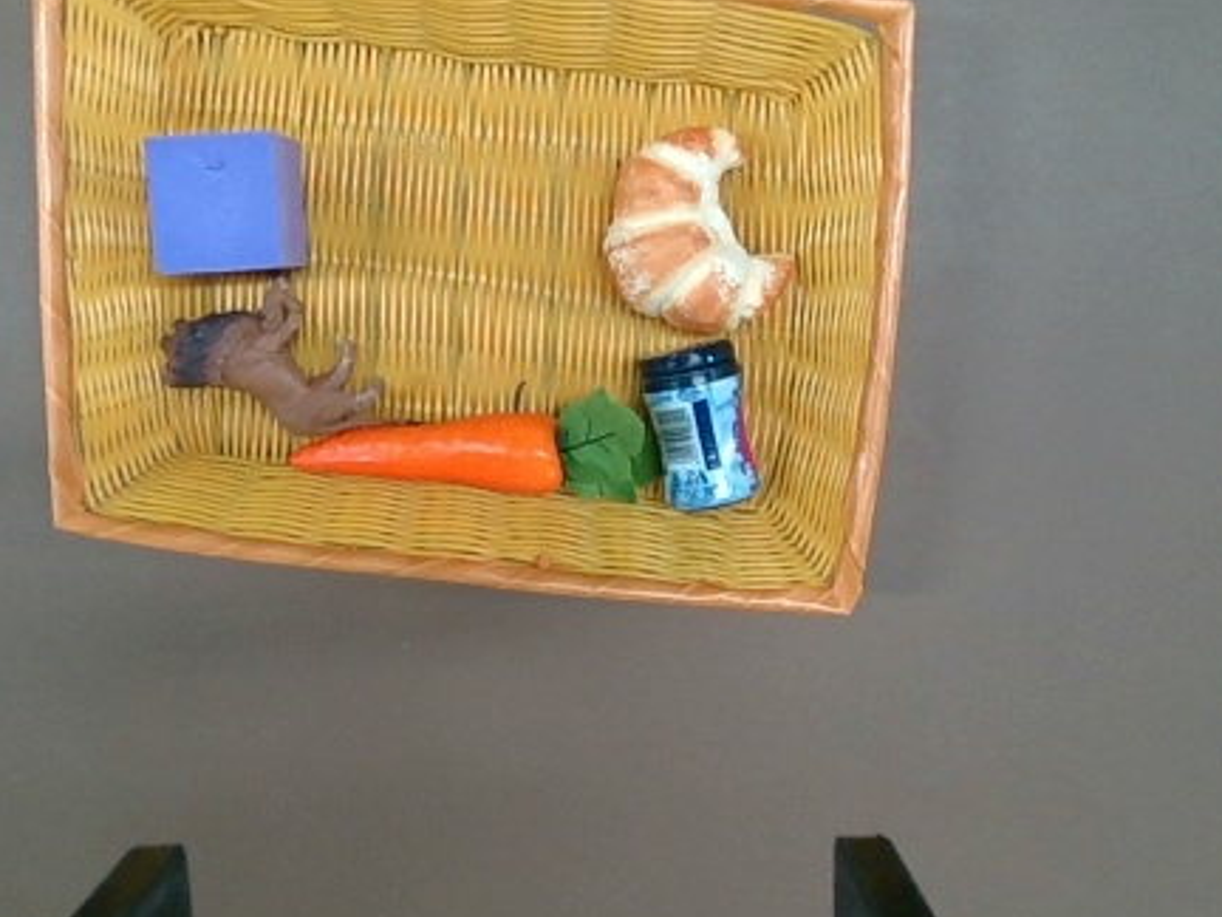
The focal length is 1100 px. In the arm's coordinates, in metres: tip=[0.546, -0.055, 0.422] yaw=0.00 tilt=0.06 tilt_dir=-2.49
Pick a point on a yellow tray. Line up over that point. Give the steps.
Yellow tray: at (881, 315)
Where the gripper would land: (597, 458)
Offset right in the picture ≈ 0.135 m
Offset up in the picture ≈ 0.069 m
Picture right, in the arm's axes = (cos(yaw), sin(yaw)) = (cos(0.00), sin(0.00)) = (1.000, 0.000)
Picture up, in the arm's axes = (-sin(yaw), cos(yaw)) = (0.000, 1.000)
Move = offset right * picture right + offset up * picture up = 0.135 * (1.000, 0.000) + 0.069 * (0.000, 1.000) = (0.135, 0.069) m
Target = tip + move = (0.546, -0.055) + (0.135, 0.069) = (0.681, 0.014) m
Length of the move = sqrt(0.135^2 + 0.069^2) = 0.152 m
Lined up already (within 0.02 m)? 0.152 >= 0.02, so no
